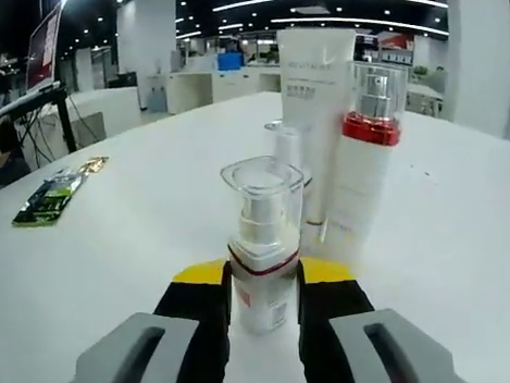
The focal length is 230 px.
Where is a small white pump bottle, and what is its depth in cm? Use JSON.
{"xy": [263, 251], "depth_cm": 9.3}
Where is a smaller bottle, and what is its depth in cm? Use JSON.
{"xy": [284, 138], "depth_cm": 14.7}
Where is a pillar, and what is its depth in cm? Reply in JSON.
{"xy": [147, 45], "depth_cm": 379.7}
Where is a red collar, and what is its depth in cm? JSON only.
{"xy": [370, 130], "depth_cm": 12.3}
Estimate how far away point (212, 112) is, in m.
0.717
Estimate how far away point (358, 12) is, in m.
4.562
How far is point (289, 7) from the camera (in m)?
4.926
